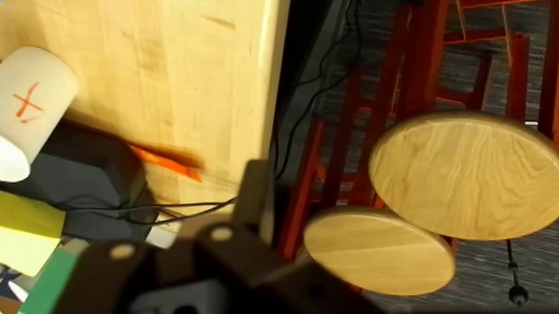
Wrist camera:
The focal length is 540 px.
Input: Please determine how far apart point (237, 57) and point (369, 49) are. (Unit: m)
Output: 1.361 m
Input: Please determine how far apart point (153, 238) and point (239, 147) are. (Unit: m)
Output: 0.199 m
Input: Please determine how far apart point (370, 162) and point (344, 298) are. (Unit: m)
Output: 0.900 m
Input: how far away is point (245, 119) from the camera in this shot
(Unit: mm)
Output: 442 mm
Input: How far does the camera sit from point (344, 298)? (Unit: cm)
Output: 8.9 cm
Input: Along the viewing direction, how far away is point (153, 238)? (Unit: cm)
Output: 61.6 cm
